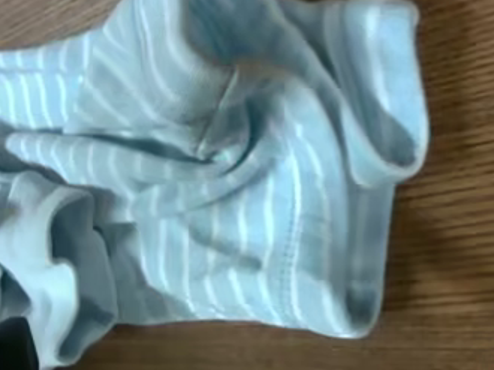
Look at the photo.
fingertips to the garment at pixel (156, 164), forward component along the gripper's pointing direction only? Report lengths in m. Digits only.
0.059
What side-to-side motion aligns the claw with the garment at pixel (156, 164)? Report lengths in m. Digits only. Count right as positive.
-0.037
